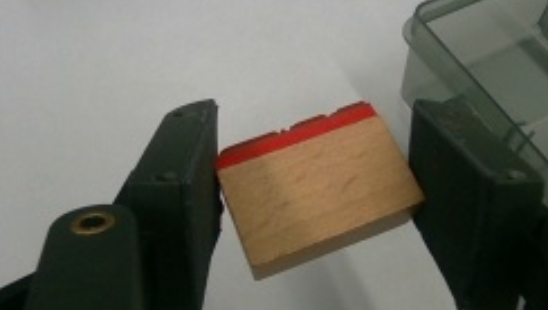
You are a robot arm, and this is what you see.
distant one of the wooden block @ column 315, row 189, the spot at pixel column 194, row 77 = spot at pixel column 194, row 77
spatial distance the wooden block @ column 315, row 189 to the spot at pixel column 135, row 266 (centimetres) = 3.5
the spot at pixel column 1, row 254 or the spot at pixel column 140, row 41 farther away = spot at pixel column 140, row 41
